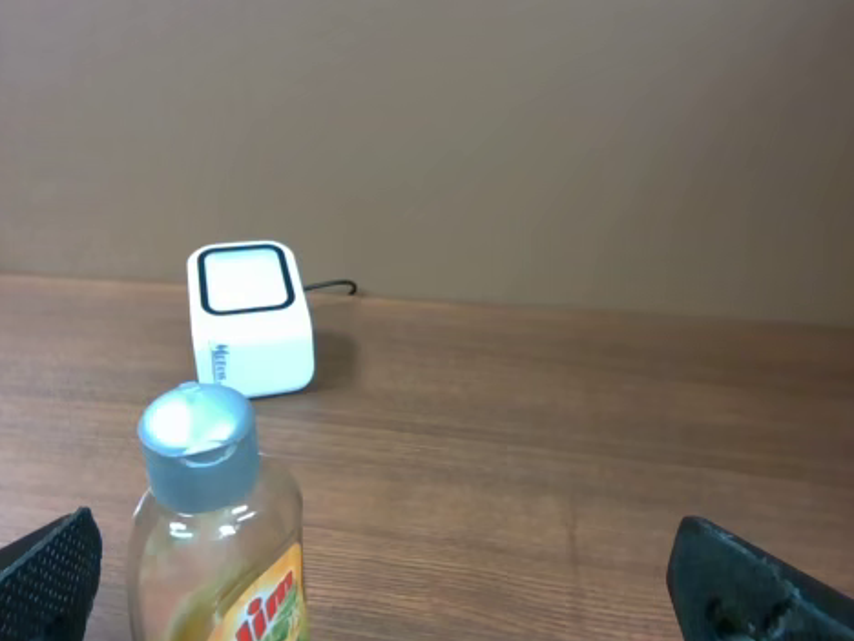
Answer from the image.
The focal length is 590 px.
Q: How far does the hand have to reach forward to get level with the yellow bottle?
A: around 4.9cm
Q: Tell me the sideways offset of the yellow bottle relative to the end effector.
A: left by 4.7cm
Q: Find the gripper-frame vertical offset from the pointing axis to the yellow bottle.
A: down by 5.5cm
